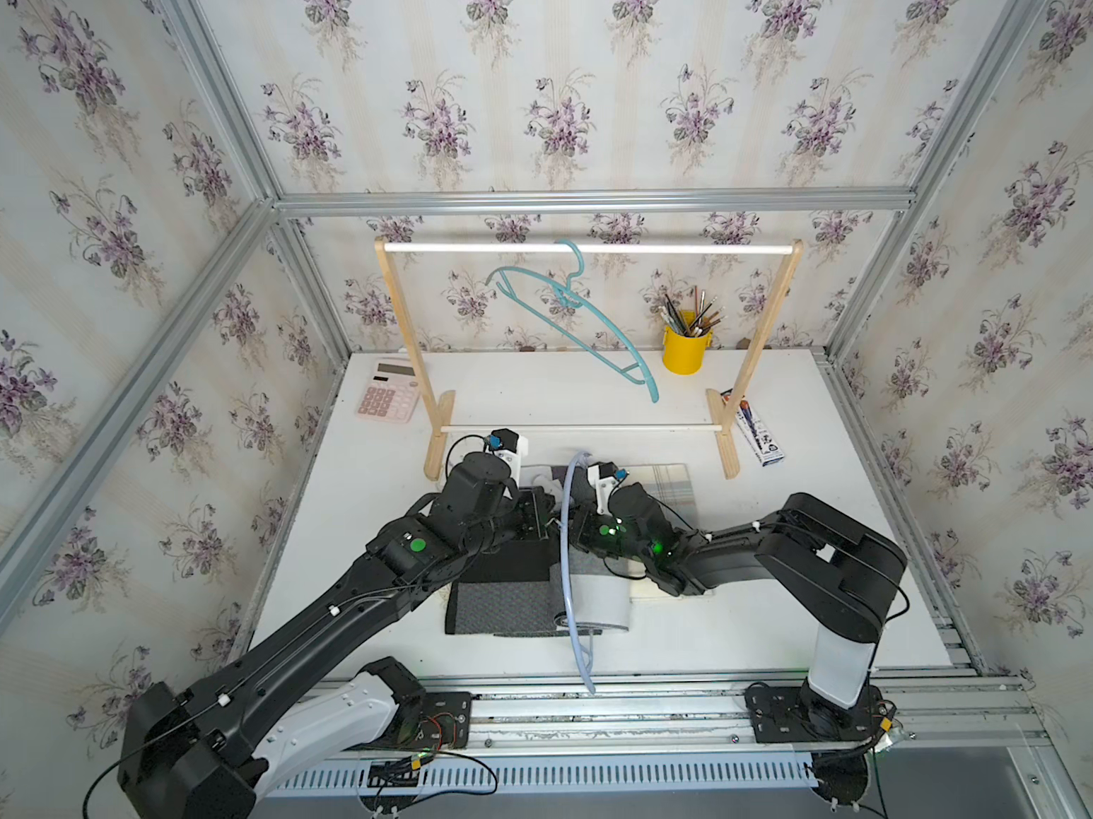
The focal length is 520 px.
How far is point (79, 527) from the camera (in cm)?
60.8
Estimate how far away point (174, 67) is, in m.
0.75
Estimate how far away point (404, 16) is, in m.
0.77
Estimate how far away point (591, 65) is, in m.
0.83
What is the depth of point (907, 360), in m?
1.04
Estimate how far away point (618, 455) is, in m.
1.03
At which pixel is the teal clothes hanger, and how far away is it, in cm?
(626, 372), 81.9 cm
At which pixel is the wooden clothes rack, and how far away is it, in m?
(722, 413), 1.104 m
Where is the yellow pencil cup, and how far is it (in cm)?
(684, 355), 116.7 cm
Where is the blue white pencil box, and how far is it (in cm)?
(767, 449), 104.5 cm
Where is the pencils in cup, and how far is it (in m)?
(704, 316), 1.141 m
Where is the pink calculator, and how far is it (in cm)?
(389, 391), 112.9 cm
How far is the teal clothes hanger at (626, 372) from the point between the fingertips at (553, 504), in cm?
23.4
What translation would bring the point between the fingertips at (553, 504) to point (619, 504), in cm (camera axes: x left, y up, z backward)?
-9.4, 0.9, 4.3
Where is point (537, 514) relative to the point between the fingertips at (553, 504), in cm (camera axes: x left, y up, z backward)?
1.6, 0.9, 10.8
